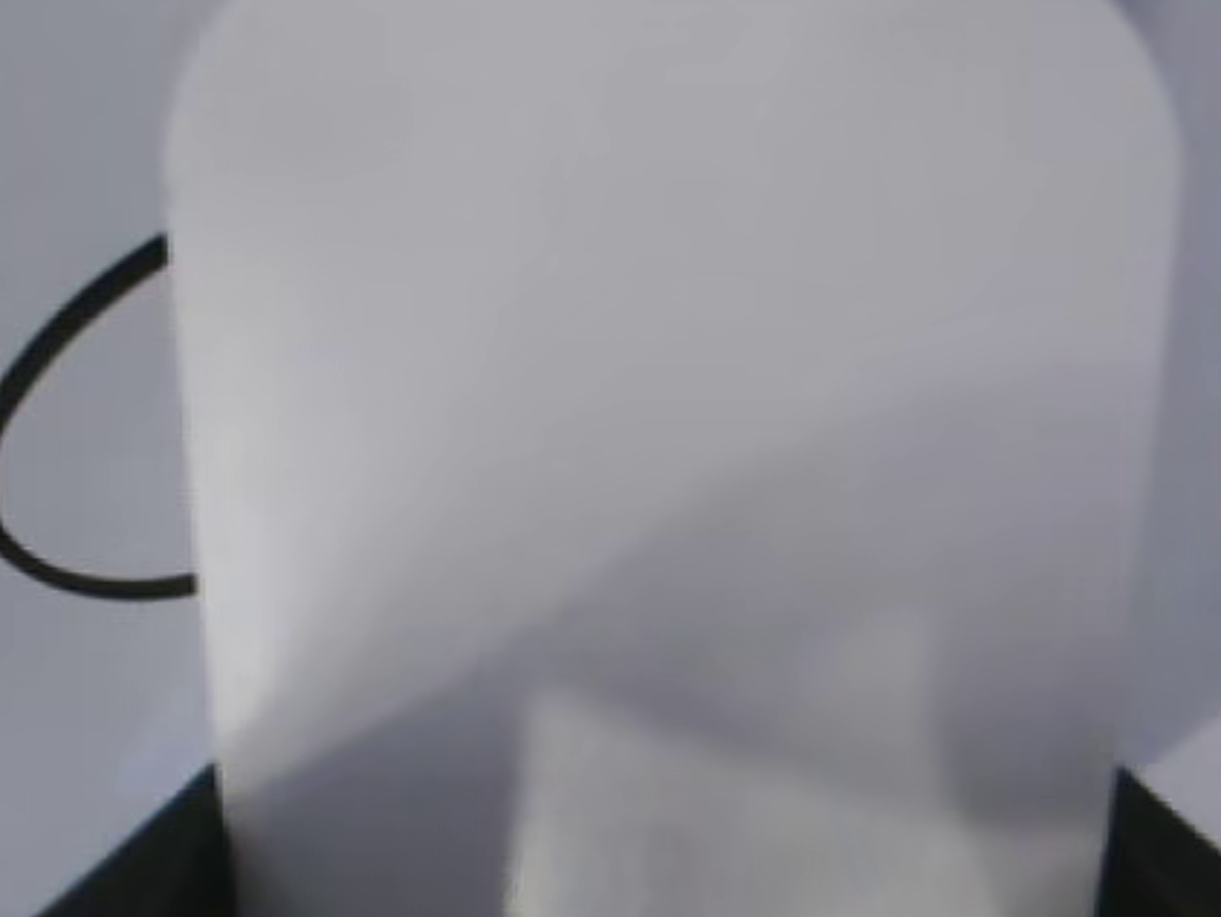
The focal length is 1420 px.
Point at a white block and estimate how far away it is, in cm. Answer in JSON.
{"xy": [664, 464], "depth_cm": 8.8}
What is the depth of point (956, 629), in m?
0.091
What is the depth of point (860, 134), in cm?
8.2
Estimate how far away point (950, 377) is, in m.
0.086
